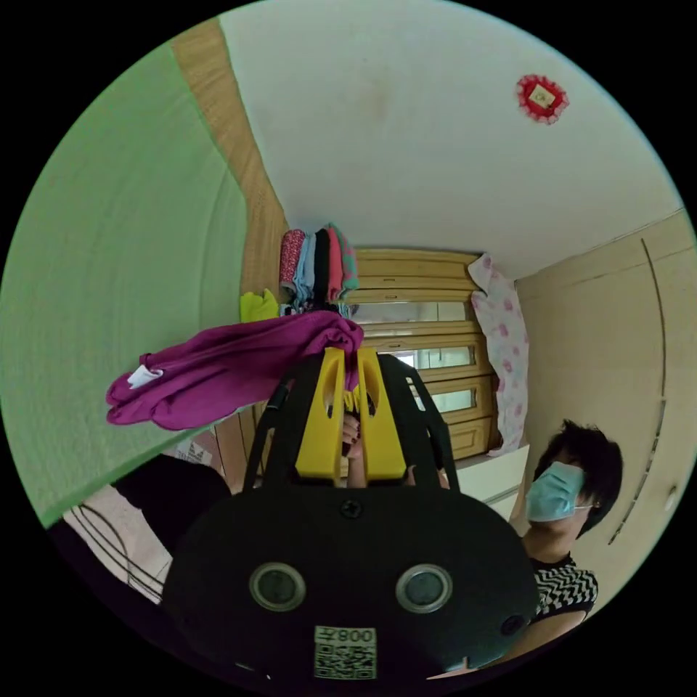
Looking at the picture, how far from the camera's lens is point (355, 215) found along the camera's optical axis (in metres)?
1.162

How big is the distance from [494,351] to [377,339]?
108.6 centimetres

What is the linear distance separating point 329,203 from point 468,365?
5.521ft

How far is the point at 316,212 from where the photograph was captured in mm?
1090

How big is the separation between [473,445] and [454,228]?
76.13 inches

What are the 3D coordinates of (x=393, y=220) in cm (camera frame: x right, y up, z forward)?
(29.0, 93.5, 121.9)

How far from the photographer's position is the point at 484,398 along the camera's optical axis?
1.681 metres

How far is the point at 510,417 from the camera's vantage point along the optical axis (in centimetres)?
157.8

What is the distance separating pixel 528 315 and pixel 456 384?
49.33 inches

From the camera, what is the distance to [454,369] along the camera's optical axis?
165.6 cm

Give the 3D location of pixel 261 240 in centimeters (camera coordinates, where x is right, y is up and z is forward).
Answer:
(-40.1, 51.3, 77.9)

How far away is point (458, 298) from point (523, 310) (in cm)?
102.2

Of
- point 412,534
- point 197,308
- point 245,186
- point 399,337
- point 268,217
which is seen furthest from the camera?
point 399,337

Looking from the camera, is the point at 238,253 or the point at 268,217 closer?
the point at 238,253

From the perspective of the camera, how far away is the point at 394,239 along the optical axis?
148.7cm

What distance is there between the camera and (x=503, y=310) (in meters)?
1.619

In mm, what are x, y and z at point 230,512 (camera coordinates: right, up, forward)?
(-35, -45, 42)

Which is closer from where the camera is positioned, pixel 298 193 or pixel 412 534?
pixel 412 534

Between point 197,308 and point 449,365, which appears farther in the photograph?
point 449,365

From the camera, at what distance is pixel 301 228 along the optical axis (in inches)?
48.78

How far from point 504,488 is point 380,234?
114.48 inches

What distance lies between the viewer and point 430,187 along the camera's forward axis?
87.2 centimetres

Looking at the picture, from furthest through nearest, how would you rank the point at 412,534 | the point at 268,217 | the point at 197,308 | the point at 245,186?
the point at 268,217 > the point at 245,186 > the point at 197,308 > the point at 412,534
